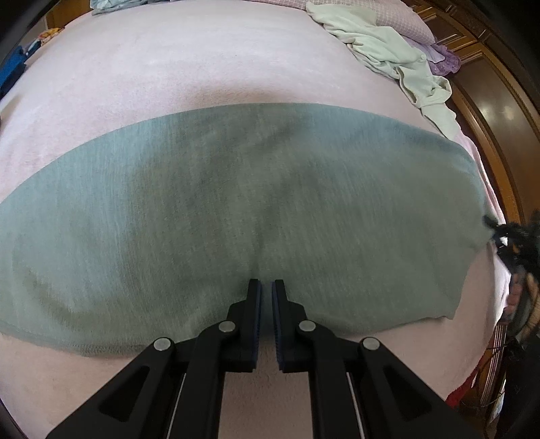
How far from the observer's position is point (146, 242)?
11.4 centimetres

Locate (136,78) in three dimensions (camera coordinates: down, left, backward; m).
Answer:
(-0.120, 0.100, -0.104)

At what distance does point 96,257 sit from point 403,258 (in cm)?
21.5

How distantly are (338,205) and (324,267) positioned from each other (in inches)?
1.70

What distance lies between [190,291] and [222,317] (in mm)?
24

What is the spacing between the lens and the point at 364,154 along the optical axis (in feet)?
0.471

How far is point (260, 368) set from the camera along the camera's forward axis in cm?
9.3

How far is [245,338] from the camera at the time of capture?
0.076 m

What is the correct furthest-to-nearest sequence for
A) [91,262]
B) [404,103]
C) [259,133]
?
[404,103], [259,133], [91,262]

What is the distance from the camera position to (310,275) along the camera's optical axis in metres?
0.122

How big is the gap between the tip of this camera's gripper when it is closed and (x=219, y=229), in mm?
46

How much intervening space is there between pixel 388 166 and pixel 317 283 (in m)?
0.117

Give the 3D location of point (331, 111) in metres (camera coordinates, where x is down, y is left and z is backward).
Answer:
(-0.095, -0.053, -0.137)

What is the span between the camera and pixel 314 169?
136 mm

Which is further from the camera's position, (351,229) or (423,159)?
(423,159)

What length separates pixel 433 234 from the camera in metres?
0.134

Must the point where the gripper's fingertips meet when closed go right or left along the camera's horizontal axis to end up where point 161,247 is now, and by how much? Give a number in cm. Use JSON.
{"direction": "left", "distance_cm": 6.3}

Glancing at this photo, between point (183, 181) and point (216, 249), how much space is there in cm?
4.8

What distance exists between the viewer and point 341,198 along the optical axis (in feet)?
0.442

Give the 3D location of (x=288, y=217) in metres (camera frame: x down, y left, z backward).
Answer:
(-0.009, -0.015, -0.129)

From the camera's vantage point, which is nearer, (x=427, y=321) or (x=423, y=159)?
(x=427, y=321)

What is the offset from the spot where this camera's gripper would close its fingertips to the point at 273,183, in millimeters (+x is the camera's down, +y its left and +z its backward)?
(-66, -6, 0)

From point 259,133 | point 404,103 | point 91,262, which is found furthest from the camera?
point 404,103

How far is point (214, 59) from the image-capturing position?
12.4 cm

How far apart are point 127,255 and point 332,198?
0.461 ft

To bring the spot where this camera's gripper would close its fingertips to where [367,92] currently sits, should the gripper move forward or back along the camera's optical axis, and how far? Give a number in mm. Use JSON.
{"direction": "forward", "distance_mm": 25}
